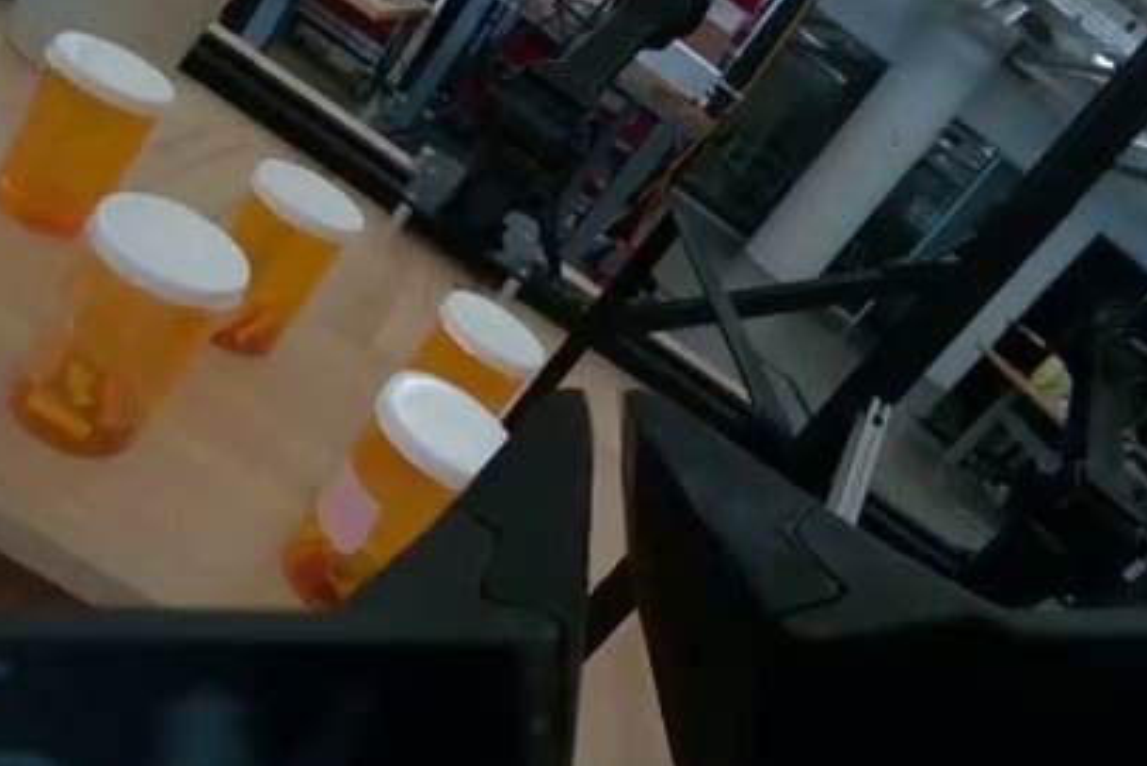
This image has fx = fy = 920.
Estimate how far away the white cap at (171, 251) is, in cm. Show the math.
Real span: about 4.3 cm
Opposite edges: (94, 213), (243, 288)
Apparent span = sqrt((243 - 94)^2 + (288 - 213)^2) = 167 px
Depth = focal length * real span / apparent span = 920 * 4.3 / 167 = 23.7 cm
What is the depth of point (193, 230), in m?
0.265
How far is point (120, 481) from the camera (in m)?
0.264
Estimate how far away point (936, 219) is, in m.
4.508
